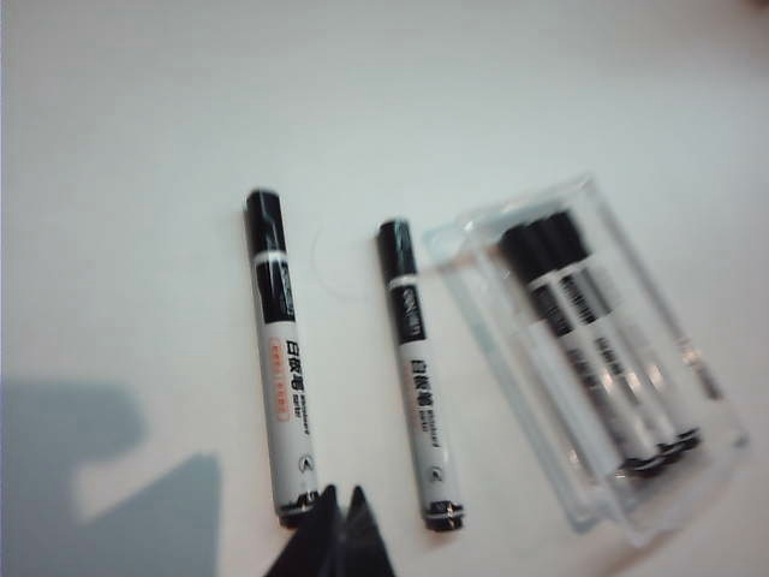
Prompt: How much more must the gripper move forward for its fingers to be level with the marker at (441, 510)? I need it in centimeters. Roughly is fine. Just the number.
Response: 9

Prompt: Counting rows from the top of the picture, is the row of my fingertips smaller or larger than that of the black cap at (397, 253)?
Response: larger

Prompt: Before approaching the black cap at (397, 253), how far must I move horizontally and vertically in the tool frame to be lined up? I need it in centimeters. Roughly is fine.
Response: right by 1, down by 3

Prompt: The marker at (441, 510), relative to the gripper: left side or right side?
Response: right

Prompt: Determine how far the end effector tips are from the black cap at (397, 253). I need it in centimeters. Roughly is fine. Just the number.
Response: 18

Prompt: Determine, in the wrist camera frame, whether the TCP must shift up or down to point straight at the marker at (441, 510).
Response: down

